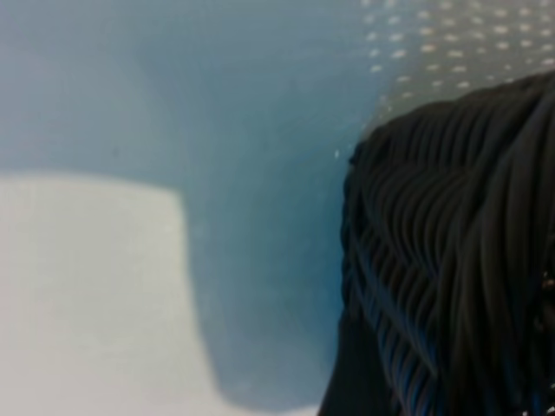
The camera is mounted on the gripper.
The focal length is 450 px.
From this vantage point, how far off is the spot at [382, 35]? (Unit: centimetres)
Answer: 10.5cm.
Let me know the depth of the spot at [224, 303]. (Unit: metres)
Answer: 0.119m.
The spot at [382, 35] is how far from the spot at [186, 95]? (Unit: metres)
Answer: 0.047m.
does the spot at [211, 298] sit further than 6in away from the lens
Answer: Nope.
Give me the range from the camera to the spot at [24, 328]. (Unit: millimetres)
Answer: 101mm.
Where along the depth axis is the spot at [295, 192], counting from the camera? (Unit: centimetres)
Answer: 11.3cm.
